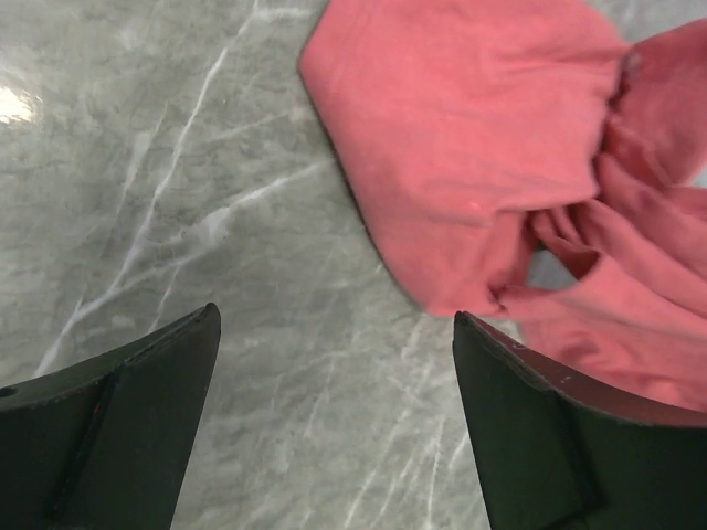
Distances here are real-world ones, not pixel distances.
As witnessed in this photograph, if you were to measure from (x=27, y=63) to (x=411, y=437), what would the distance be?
28.7 cm

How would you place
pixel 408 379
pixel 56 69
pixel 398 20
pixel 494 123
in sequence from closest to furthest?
pixel 56 69, pixel 398 20, pixel 494 123, pixel 408 379

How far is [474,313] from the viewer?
10.94 inches

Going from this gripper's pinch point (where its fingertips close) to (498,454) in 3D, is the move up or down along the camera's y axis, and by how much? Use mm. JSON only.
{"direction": "down", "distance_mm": 27}

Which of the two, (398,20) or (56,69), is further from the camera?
(398,20)

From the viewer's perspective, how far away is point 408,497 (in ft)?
1.019

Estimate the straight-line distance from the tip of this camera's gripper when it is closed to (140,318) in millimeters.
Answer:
90

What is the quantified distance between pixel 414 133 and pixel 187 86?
0.110 metres

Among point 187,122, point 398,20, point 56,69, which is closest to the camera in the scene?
point 56,69

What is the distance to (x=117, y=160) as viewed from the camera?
16.7 cm

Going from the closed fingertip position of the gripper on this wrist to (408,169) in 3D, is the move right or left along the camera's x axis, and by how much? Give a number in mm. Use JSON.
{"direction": "right", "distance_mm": 34}

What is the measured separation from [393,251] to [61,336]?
0.159 metres

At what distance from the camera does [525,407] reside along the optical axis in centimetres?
8.7

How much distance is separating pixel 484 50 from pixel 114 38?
20.6 centimetres

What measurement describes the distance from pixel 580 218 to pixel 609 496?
26.6 centimetres

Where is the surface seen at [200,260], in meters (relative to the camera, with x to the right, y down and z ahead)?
(-0.068, -0.003, 0.192)

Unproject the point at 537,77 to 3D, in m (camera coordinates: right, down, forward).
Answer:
(0.124, -0.127, 0.286)

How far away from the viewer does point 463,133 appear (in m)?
0.239

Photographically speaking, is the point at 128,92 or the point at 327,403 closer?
the point at 128,92

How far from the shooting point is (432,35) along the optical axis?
0.246 m

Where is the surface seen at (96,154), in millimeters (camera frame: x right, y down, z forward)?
(-97, -43, 162)

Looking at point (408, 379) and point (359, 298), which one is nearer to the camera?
point (359, 298)

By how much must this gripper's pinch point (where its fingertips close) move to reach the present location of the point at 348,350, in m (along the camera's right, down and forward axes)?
(0.004, 0.031, 0.103)

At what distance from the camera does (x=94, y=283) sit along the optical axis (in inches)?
6.67

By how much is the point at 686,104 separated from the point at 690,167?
4.6 centimetres

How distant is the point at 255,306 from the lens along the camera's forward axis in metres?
0.213

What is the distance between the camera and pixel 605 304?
26.2 cm
